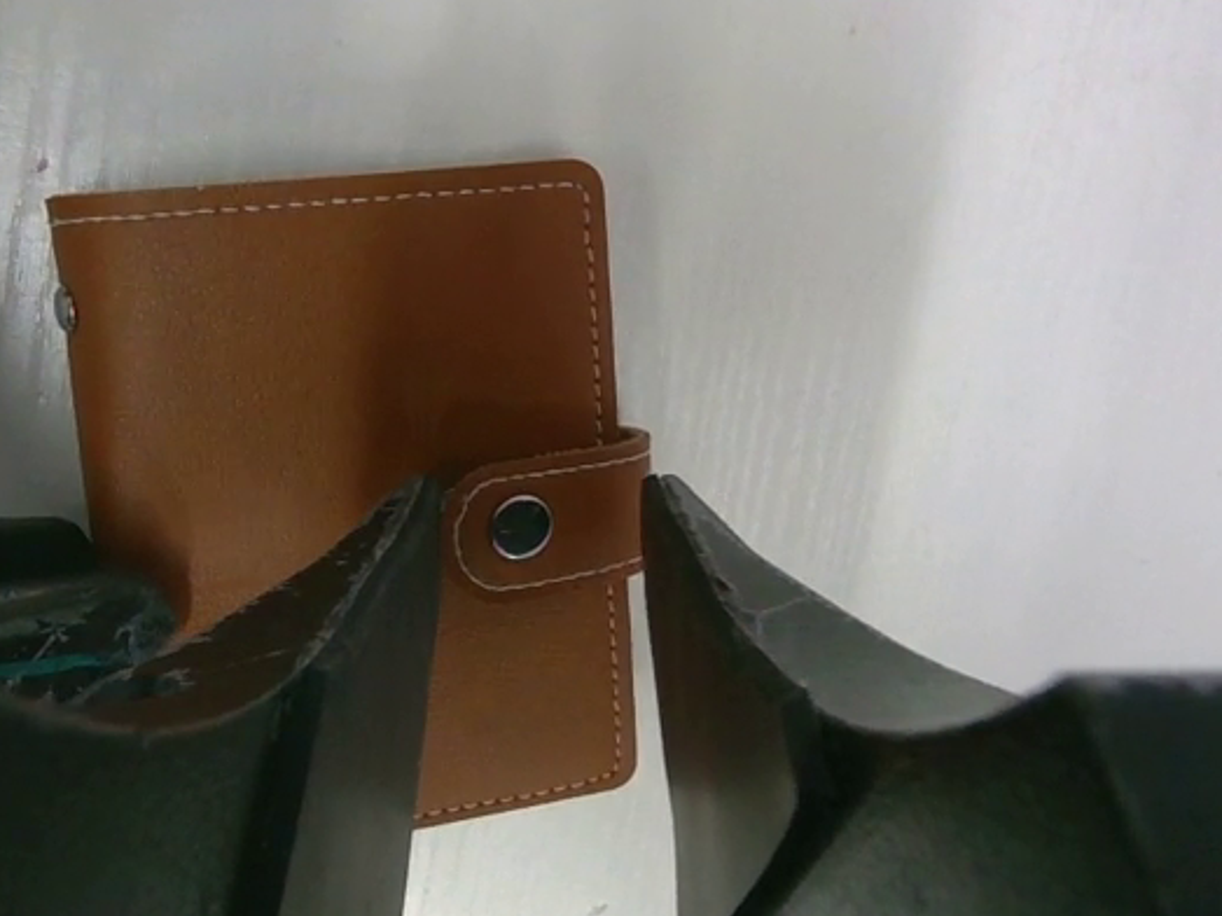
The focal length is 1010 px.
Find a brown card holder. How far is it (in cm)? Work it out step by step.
Position in the image: (344, 339)
Edge pixels: (93, 530), (647, 457)
Size in pixels = √((647 - 93)² + (530 - 457)²) = 559 px
Physical size ≈ 8.4 cm
Depth = focal length · physical size / size in pixels = 1010 · 8.4 / 559 = 15.2 cm
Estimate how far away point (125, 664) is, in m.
0.135
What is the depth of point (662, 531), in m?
0.119
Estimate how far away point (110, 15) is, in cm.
14.4
